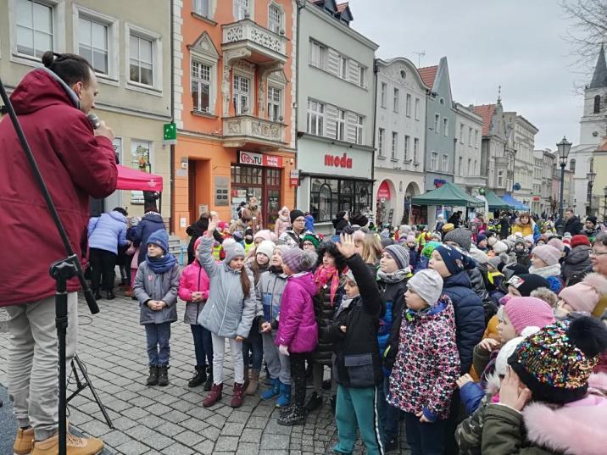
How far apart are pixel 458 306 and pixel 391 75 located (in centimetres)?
2785

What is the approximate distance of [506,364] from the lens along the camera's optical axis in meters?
2.23

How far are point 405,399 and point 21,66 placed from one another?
487 inches

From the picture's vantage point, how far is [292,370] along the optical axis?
411 centimetres

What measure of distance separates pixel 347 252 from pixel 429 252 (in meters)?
2.55

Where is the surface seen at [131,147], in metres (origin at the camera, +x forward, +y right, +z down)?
(13.65, -5.56, -2.58)

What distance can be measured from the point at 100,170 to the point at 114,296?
7.13 metres

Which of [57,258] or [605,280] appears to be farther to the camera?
[605,280]

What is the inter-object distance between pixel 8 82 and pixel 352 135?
18.3 m

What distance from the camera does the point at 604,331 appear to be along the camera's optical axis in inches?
69.3

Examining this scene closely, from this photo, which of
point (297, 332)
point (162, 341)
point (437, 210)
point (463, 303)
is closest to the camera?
point (463, 303)

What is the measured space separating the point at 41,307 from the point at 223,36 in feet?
53.1

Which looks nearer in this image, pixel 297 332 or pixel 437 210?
pixel 297 332

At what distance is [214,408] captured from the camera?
419 cm

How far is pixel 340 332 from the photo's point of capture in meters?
3.46

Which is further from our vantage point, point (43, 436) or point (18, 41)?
point (18, 41)

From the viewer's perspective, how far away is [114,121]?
13.0 meters

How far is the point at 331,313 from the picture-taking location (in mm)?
4027

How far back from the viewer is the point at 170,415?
400cm

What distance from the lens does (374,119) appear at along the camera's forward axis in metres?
27.2

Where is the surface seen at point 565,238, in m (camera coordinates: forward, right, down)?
(10.38, 6.43, 0.27)

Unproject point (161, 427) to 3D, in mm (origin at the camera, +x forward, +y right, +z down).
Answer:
(3775, -1271, 1791)

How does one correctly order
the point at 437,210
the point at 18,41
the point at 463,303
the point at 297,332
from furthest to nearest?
the point at 437,210 → the point at 18,41 → the point at 297,332 → the point at 463,303
